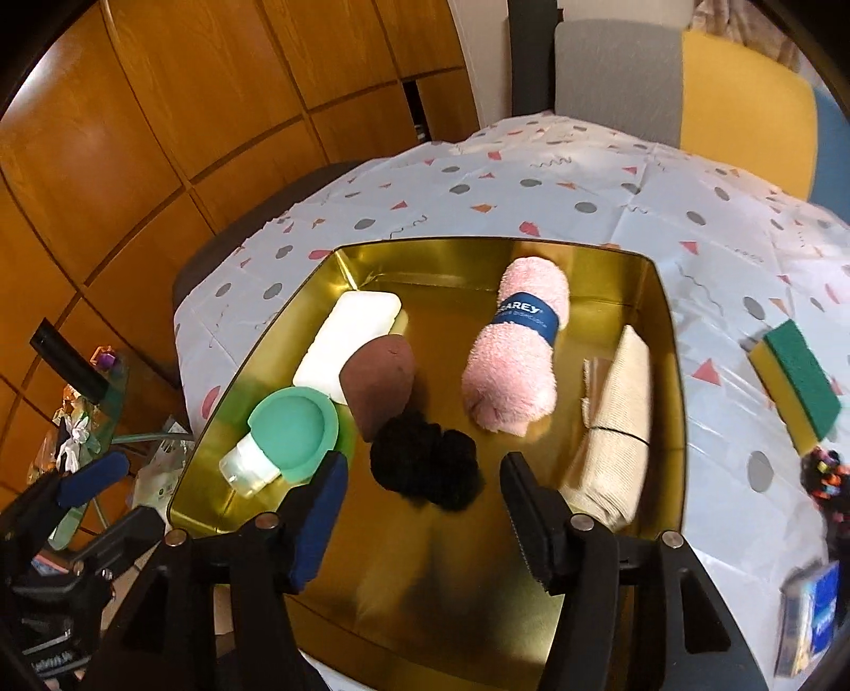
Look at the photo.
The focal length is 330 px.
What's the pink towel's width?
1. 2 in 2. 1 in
1.

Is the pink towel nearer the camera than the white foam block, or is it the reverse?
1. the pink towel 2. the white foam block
1.

